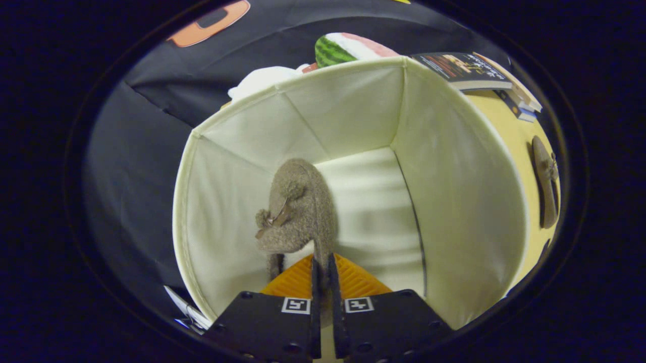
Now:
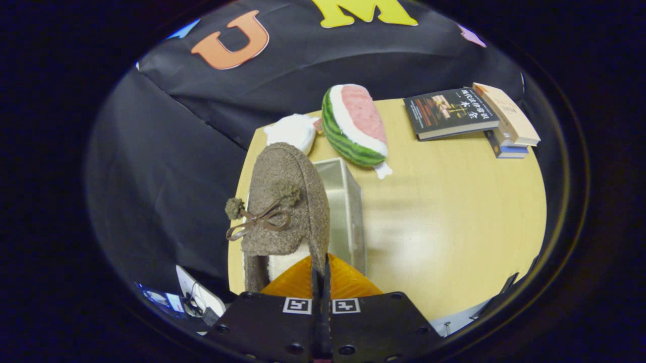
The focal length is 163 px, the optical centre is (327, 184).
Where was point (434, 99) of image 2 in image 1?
[445, 57]
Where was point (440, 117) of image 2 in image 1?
[461, 71]
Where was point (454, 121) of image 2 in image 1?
[477, 76]
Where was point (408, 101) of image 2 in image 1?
[417, 57]
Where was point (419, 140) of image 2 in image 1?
hidden
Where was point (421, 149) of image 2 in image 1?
hidden
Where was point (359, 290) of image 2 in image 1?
on the gripper
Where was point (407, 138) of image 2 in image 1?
hidden
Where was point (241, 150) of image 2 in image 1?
hidden
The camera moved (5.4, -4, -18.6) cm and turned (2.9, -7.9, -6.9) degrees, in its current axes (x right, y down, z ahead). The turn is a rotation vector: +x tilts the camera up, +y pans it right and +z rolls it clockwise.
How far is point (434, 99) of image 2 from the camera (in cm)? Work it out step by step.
In image 1: (445, 57)
Lens distortion: too large to triangulate
Depth by eye ≈ 34.0 cm
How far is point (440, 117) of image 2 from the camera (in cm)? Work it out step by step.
In image 1: (461, 71)
Lens distortion: too large to triangulate
Depth by eye ≈ 32.0 cm
